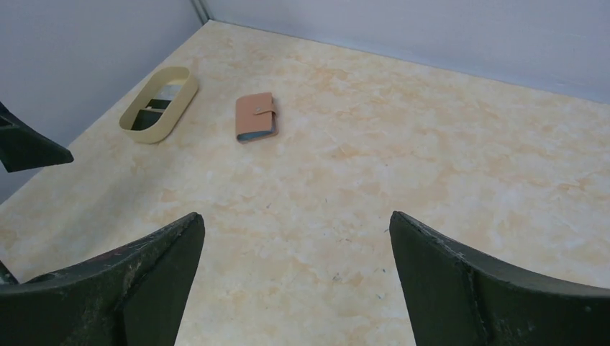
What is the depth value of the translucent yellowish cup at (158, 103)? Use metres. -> Somewhere near 0.677m.
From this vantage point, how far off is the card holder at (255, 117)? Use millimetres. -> 569mm.
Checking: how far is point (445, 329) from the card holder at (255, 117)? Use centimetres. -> roughly 51.7cm
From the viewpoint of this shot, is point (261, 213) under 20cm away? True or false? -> false
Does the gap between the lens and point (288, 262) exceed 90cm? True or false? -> false
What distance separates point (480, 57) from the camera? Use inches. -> It's about 21.2in away.
